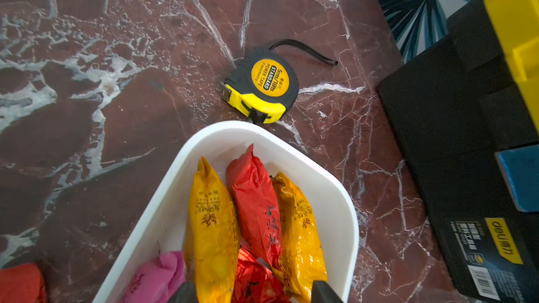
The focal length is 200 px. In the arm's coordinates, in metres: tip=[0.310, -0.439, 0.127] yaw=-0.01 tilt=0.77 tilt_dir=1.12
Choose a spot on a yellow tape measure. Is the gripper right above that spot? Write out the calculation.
Yellow tape measure: pixel (262, 85)
Where the gripper would land: (228, 270)
Offset right in the picture ≈ 0.040 m
Offset up in the picture ≈ 0.155 m
Picture right, in the arm's axes = (cos(yaw), sin(yaw)) = (cos(-0.01), sin(-0.01)) = (1.000, -0.010)
Picture up, in the arm's axes = (-sin(yaw), cos(yaw)) = (0.010, 1.000)
Move = offset right * picture right + offset up * picture up = 0.040 * (1.000, -0.010) + 0.155 * (0.010, 1.000) = (0.042, 0.155) m
Target = tip + move = (0.310, -0.439) + (0.042, 0.155) = (0.352, -0.284) m
Distance to move = sqrt(0.042^2 + 0.155^2) = 0.161 m
Lined up (within 0.02 m)? 0.161 >= 0.02, so no
